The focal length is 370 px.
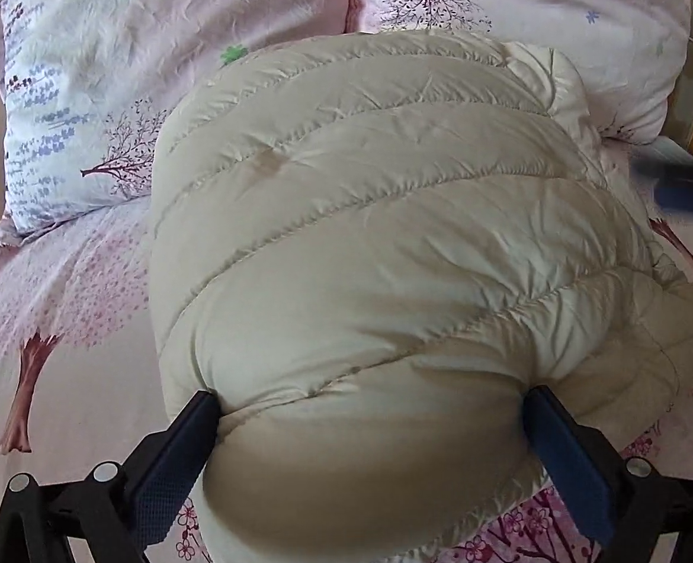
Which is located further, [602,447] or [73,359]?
[73,359]

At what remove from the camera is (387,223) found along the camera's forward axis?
0.108 m

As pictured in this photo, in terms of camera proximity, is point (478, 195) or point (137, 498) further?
point (478, 195)

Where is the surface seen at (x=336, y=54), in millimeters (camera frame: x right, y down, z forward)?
(-7, -118, 163)

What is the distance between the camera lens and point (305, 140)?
135 mm

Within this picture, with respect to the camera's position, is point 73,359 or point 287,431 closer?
point 287,431

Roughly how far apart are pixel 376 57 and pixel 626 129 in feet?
1.682

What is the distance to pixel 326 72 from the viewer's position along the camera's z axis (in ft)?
0.509

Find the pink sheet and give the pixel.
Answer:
[49, 318]

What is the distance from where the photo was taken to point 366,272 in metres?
0.100

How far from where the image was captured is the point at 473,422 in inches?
3.54

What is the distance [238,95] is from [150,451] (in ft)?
0.517

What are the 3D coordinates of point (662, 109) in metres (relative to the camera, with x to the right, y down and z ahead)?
(0.515, -0.293, 0.377)

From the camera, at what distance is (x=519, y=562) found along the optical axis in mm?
107

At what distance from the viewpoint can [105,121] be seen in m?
0.259

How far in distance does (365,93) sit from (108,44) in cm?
28.5

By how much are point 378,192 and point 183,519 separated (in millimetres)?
161

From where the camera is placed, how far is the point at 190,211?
13.3cm
